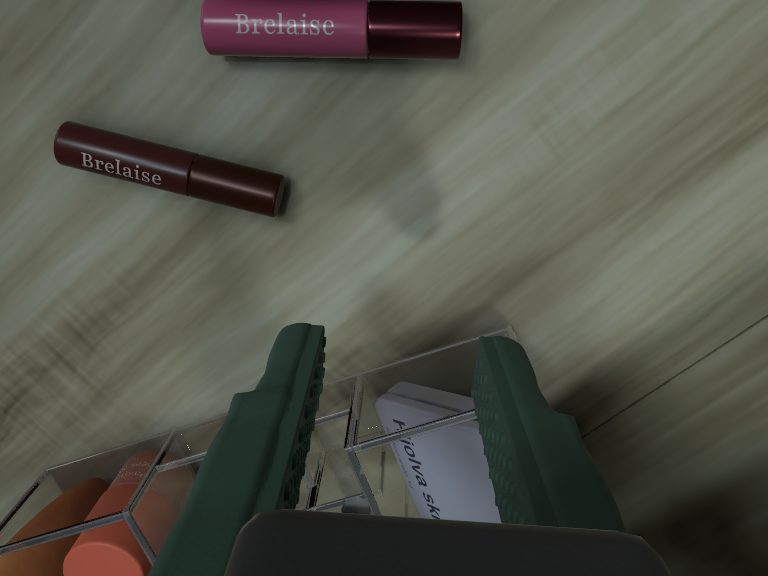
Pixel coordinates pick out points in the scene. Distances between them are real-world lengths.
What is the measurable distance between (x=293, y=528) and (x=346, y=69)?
20.6cm

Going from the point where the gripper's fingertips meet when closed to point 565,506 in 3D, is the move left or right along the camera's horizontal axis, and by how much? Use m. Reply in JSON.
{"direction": "right", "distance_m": 0.024}

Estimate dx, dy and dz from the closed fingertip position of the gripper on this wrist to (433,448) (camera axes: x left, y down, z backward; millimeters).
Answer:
(-14, 41, -73)

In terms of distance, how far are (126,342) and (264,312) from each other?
2.35 inches

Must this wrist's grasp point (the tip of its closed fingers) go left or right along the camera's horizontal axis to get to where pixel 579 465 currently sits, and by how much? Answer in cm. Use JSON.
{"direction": "right", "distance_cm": 3.0}

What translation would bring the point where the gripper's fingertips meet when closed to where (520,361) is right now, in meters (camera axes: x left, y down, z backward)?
(-0.027, -0.001, 0.017)

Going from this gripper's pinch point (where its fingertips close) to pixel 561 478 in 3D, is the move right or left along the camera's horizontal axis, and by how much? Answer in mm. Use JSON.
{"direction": "right", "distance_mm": 25}

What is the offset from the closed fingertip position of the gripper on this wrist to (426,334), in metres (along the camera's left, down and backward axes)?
(-0.013, 0.000, -0.096)

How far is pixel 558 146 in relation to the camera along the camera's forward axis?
9.29 inches

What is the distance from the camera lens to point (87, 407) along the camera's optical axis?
28.0 centimetres

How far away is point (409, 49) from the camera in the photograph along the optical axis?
21.2 cm

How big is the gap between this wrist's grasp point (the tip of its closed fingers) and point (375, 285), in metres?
0.092

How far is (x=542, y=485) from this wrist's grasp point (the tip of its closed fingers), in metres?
0.066

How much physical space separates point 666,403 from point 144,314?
0.710 feet

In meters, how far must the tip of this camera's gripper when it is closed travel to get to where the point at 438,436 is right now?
0.076

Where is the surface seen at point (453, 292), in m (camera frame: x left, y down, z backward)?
(-0.027, 0.002, -0.257)

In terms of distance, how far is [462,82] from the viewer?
0.753 ft

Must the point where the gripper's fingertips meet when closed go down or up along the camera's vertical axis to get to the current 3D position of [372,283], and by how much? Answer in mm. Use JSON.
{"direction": "up", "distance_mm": 20}

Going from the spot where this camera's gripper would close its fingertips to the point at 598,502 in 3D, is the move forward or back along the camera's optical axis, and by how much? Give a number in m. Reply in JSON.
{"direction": "back", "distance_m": 0.065}

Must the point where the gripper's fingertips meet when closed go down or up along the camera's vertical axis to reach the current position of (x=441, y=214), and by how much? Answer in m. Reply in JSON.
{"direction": "up", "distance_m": 0.046}
